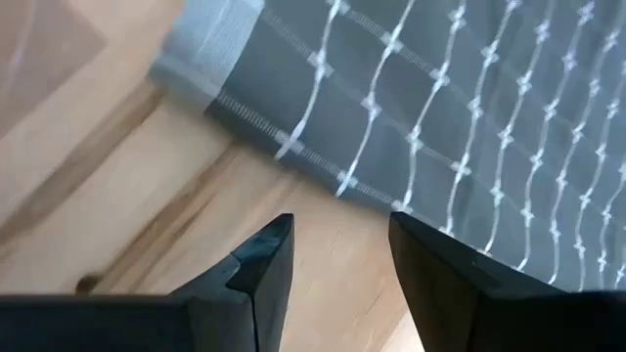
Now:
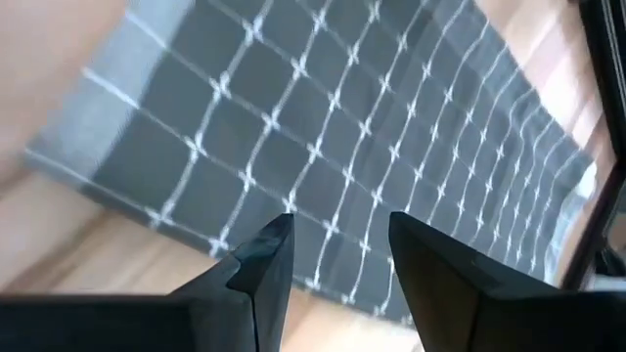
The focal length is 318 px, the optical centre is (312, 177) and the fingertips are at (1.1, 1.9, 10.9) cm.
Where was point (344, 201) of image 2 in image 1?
[474, 139]
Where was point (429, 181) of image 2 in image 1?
[564, 121]
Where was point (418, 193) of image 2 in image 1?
[551, 135]
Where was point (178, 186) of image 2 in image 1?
[307, 109]
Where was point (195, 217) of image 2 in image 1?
[323, 148]
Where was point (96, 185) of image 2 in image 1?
[227, 98]
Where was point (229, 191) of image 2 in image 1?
[355, 121]
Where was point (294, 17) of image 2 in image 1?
out of view
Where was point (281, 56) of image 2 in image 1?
out of view
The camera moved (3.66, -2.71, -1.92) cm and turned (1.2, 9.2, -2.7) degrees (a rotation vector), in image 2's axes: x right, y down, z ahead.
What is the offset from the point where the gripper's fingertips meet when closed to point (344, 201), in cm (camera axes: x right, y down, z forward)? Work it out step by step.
Same point in image 1: (474, 139)
Lens distortion: small
Corrected for the turn = (474, 139) rotated by (-1.2, -9.2, 2.7) degrees = (415, 154)
Disparity in x = 415 - 344 = 71 px
Pixels from centre = 415 - 312 = 103 px
Depth = (focal length * move right - pixels from centre * move ahead) / disparity = (318 * 3.66 - 103 * (-1.92)) / 71 = (1163.88 - (-197.76)) / 71 = 1361.64 / 71 = 19.2 cm
Right of the camera = (x - centre x) * depth / focal length = (344 - 312) * 19.2 / 318 = 1.9 cm
Down from the camera = (y - centre y) * depth / focal length = (201 - 177) * 19.2 / 318 = 1.4 cm
From the fingertips = (right, down, depth) - fingertips = (1.9, 1.4, 19.2) - (1.1, 1.9, 10.9) = (0.8, -0.5, 8.3) cm
Would closing now pinch that exact spot? no
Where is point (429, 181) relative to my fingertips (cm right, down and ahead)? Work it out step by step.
Same point in image 1: (564, 121)
Lens distortion: small
Corrected for the turn = (564, 121) rotated by (-1.2, -9.2, 2.7) degrees = (491, 143)
Disparity in x = 491 - 429 = 62 px
Pixels from centre = 491 - 312 = 179 px
Depth = (focal length * move right - pixels from centre * move ahead) / disparity = (318 * 3.66 - 179 * (-1.92)) / 62 = (1163.88 - (-343.68)) / 62 = 1507.56 / 62 = 24.3 cm
Right of the camera = (x - centre x) * depth / focal length = (429 - 312) * 24.3 / 318 = 8.9 cm
Down from the camera = (y - centre y) * depth / focal length = (181 - 177) * 24.3 / 318 = 0.3 cm
From the fingertips = (right, down, depth) - fingertips = (8.9, 0.3, 24.3) - (1.1, 1.9, 10.9) = (7.8, -1.6, 13.4) cm
Would closing now pinch that exact spot? no
